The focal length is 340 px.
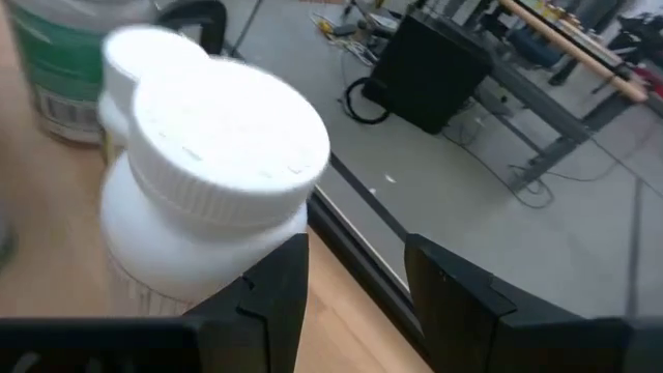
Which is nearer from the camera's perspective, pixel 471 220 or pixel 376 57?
pixel 471 220

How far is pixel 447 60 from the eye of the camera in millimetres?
1989

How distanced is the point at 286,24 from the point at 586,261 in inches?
101.13

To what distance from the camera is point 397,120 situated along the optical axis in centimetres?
224.5

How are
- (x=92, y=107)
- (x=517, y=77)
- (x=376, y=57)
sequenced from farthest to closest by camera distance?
(x=376, y=57) > (x=517, y=77) > (x=92, y=107)

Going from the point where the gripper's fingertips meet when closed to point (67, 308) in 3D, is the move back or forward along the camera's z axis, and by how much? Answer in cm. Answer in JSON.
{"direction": "forward", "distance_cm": 4.7}

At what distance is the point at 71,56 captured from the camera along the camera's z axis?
0.534ft

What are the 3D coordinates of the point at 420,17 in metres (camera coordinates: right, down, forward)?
(0.531, -0.995, 1.948)

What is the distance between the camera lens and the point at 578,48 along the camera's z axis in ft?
6.240

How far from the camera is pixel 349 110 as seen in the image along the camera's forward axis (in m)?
2.054

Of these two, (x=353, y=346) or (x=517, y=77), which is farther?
(x=517, y=77)

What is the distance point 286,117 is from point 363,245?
0.210m

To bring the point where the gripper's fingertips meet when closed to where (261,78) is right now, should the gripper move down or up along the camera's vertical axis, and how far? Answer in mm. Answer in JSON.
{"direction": "up", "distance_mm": 51}

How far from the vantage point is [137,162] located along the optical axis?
7.9 centimetres

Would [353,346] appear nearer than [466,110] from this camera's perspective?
Yes

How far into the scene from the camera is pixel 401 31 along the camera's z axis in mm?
1939

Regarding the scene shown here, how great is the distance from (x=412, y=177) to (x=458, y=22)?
141.7 cm

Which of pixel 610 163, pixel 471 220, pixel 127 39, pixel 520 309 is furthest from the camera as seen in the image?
pixel 610 163

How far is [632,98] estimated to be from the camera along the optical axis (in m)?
1.822

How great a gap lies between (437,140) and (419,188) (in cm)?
59.0

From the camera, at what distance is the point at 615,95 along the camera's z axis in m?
1.950

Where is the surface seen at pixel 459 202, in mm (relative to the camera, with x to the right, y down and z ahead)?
(757, 85, 1947)

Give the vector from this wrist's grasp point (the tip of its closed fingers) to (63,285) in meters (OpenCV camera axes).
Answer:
(-0.139, 0.029, 0.052)

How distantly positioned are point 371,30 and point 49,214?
2.844m

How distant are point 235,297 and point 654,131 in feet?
18.190

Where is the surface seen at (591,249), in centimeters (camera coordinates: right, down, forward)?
(175.2, 41.0, 222.4)

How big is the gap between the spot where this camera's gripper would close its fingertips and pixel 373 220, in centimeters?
149.3
